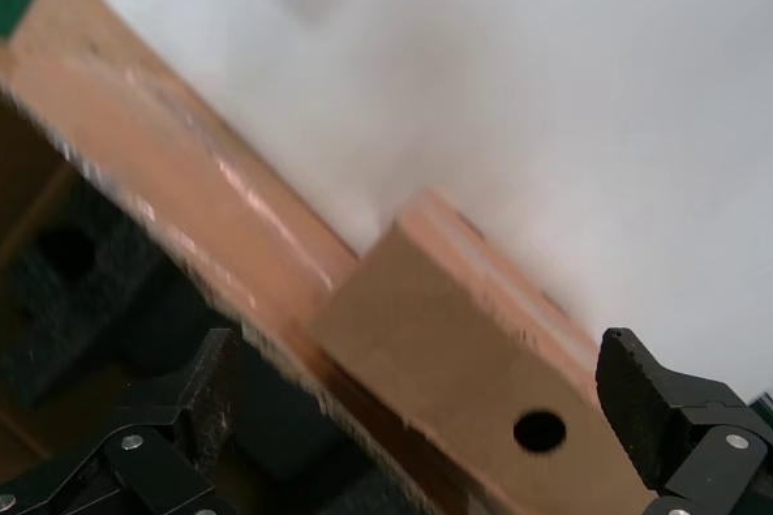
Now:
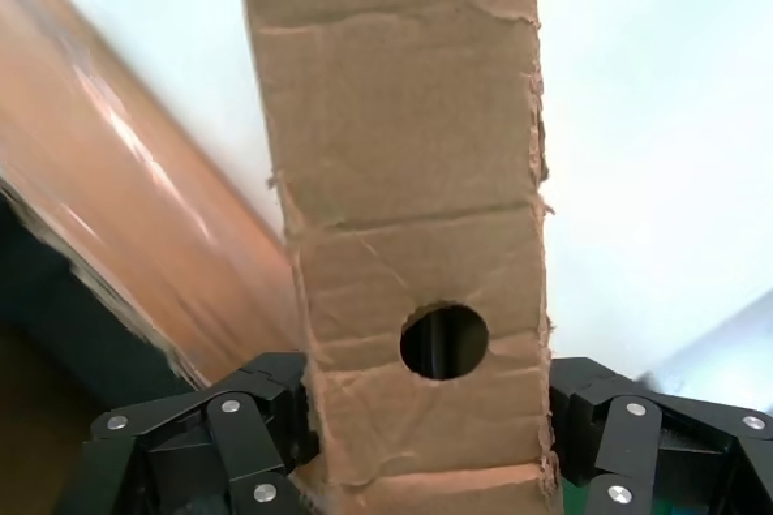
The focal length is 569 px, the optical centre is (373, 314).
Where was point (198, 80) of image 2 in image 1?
[316, 144]
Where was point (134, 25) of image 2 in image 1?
[258, 104]
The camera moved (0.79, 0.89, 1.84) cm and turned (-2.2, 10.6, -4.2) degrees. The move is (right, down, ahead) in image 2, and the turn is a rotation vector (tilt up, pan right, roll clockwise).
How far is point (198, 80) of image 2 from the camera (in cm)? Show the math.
In image 1: (316, 144)
Lens distortion: small
Without the rotation = (316, 144) rotated by (2.2, -10.6, 4.2) degrees = (219, 106)
Shift in y = 106 - 80 = 26 px
Pixels from centre = 106 - 314 = -208 px
Depth = (focal length * move down - pixels from centre * move ahead) / shift = (569 * 0.89 - (-208) * 1.84) / 26 = (506.41 - (-382.72)) / 26 = 889.13 / 26 = 34.2 cm
